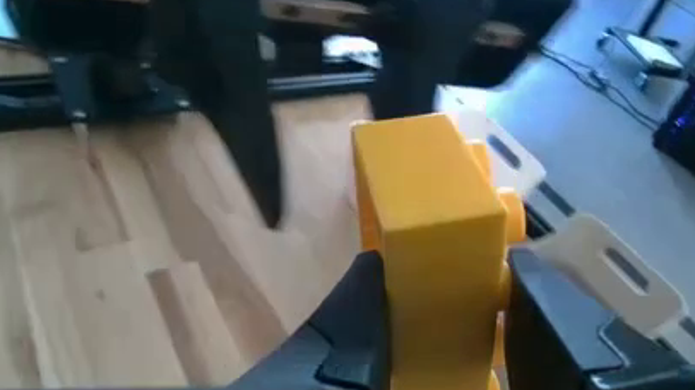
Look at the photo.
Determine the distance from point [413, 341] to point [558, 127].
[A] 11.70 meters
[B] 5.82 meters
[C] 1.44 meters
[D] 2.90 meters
[D]
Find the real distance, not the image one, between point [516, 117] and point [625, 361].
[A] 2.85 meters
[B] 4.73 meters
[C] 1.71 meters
[A]
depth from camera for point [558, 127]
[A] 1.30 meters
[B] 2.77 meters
[B]
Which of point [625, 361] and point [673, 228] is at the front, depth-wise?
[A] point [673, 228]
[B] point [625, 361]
[B]
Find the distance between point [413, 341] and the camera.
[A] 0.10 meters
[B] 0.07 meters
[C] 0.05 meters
[A]
